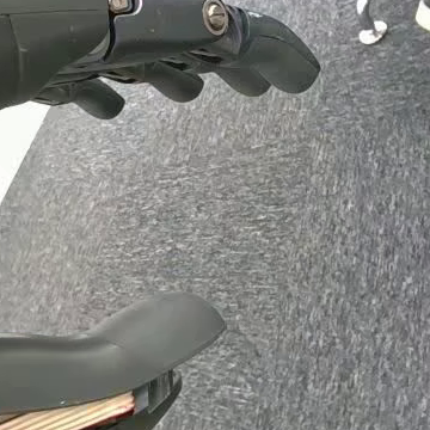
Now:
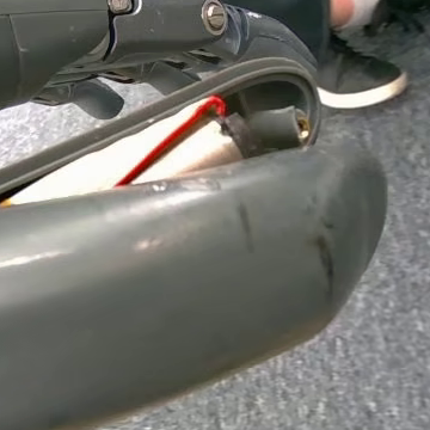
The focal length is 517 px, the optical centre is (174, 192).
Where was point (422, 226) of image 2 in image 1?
out of view
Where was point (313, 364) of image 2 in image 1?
[426, 357]
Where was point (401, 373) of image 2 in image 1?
out of view
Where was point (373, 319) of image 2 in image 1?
out of view
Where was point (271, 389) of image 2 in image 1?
[371, 368]
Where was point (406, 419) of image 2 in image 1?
out of view
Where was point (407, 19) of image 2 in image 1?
out of view
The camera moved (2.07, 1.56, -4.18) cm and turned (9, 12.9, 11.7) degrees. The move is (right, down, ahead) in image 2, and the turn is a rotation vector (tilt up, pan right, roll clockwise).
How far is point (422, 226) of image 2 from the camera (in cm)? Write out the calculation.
In image 1: out of view, so can't triangulate
Depth: about 65.8 cm
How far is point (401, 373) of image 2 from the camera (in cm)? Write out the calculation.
In image 1: out of view, so can't triangulate
Depth: about 59.3 cm
